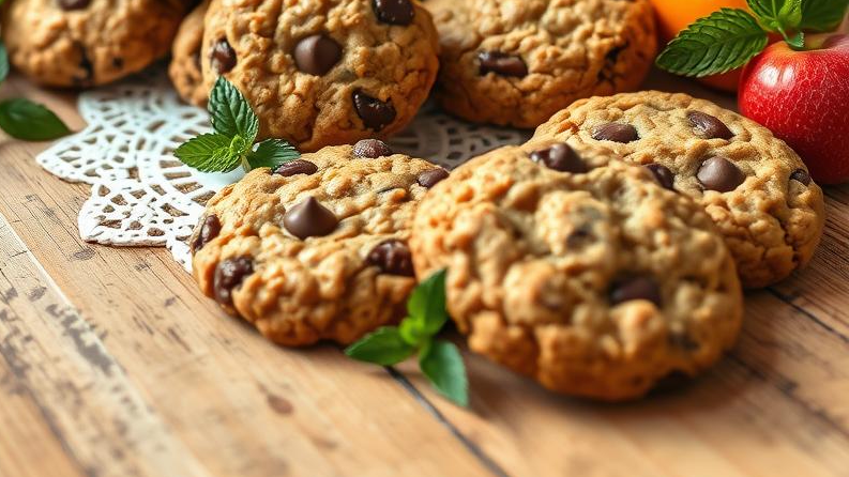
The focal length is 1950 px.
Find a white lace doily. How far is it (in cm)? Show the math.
Pixel: (182, 190)
Endpoints: (47, 170), (521, 134)
Apparent span = sqrt((521 - 47)^2 + (170 - 134)^2) = 475 px
Actual span: about 15.0 cm
Depth = focal length * actual span / apparent span = 1950 * 15.0 / 475 = 61.6 cm
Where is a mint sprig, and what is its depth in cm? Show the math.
Pixel: (420, 341)
Endpoints: (403, 318), (466, 405)
Apparent span = sqrt((466 - 403)^2 + (405 - 318)^2) = 107 px
Actual span: about 2.9 cm
Depth = focal length * actual span / apparent span = 1950 * 2.9 / 107 = 52.9 cm
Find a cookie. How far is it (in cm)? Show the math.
Pixel: (579, 270)
Endpoints: (419, 204), (738, 333)
Apparent span = sqrt((738 - 419)^2 + (333 - 204)^2) = 344 px
Actual span: about 9.1 cm
Depth = focal length * actual span / apparent span = 1950 * 9.1 / 344 = 51.6 cm
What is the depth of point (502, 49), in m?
0.63
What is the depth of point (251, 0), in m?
0.61
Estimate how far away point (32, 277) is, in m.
0.56
